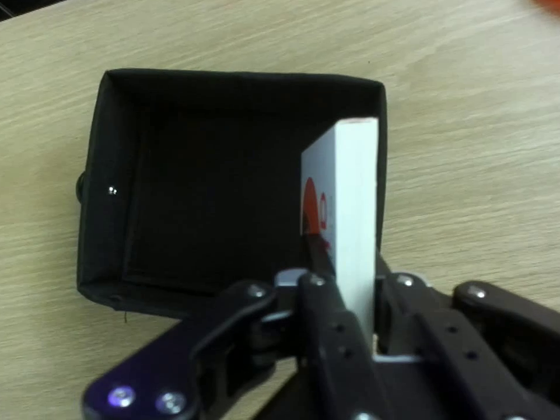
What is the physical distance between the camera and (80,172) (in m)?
0.318

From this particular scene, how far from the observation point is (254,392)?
28.9 cm

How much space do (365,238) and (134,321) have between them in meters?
0.223

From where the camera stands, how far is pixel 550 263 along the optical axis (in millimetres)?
271

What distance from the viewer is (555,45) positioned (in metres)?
0.282

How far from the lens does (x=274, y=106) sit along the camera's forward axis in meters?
0.285

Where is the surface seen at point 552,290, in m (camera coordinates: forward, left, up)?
(0.270, -0.167, -0.049)

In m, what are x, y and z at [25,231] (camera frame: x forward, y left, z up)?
(0.320, 0.195, -0.016)

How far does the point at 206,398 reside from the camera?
9.6 centimetres

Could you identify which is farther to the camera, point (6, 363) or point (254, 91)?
point (6, 363)

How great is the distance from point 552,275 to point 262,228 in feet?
0.599

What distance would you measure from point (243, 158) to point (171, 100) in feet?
0.207

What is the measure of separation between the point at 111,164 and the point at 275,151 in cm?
11.1

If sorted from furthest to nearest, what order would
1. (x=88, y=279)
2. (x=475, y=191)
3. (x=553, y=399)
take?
(x=475, y=191)
(x=88, y=279)
(x=553, y=399)

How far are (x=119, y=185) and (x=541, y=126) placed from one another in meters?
0.280

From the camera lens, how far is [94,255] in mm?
267

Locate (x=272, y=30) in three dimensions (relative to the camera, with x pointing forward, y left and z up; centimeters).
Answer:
(30.8, 0.6, 12.9)

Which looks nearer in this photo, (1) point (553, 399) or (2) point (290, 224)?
(1) point (553, 399)

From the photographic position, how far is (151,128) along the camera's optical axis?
30.8 centimetres

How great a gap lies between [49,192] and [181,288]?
0.425ft

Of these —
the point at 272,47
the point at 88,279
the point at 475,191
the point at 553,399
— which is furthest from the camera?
the point at 272,47

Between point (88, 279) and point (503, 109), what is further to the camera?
point (503, 109)

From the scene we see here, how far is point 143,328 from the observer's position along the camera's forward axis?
0.301m
